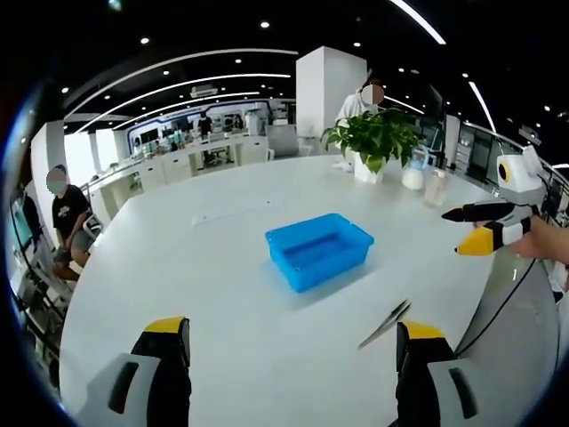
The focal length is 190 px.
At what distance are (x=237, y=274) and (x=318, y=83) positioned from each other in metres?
3.122

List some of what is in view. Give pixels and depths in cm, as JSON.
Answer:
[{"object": "tweezers", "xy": [384, 325], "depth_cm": 23.0}]

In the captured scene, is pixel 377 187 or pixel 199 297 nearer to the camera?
pixel 199 297

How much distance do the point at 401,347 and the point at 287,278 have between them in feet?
0.757

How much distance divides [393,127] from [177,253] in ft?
2.717

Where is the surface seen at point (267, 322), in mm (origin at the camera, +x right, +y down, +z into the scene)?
(-40, 134, 247)

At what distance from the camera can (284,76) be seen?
3.861 meters

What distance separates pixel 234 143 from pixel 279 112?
11.380ft

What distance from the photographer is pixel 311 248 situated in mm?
380

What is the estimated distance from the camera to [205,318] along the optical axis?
0.804 feet

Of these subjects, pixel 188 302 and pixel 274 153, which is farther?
pixel 274 153

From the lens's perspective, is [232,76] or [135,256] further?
[232,76]

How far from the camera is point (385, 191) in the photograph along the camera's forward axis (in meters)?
0.660

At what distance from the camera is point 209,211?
54.0cm

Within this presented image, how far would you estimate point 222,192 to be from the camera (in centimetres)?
66.5

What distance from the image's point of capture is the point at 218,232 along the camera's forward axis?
443mm

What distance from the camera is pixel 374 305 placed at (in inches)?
10.33

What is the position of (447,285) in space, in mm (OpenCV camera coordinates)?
(307, 111, 272)
